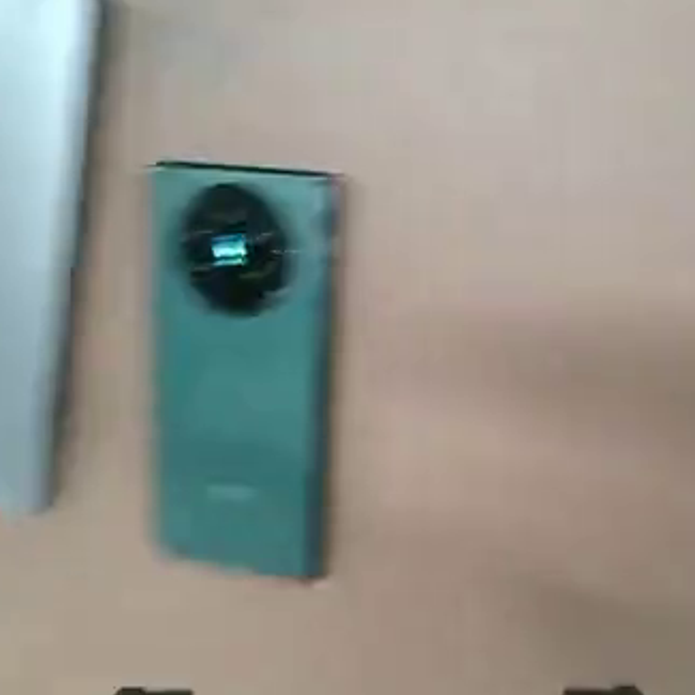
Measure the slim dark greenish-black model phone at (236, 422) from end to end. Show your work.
Real size: about 15.3 cm
Opposite edges: (231, 564), (245, 169)
Size in pixels = sqrt((245 - 231)^2 + (564 - 169)^2) = 395 px
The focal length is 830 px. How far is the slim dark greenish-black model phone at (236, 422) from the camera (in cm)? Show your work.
Distance from the camera = focal length * real size / size in pixels = 830 * 15.3 / 395 = 32.1 cm
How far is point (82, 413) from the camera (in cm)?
34.4
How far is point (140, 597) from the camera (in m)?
0.36
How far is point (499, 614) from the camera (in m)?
0.33
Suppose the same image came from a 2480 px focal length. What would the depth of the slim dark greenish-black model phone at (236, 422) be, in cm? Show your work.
Distance from the camera = focal length * real size / size in pixels = 2480 * 15.3 / 395 = 96.1 cm
